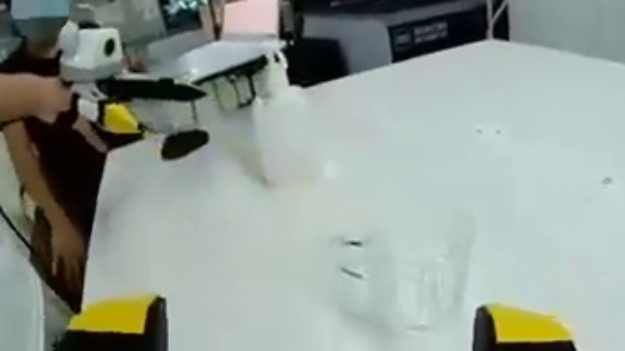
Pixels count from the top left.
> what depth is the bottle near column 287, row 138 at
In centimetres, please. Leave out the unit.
49.6
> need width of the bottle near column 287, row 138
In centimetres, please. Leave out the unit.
7.3
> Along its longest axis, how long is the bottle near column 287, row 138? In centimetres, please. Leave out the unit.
17.7
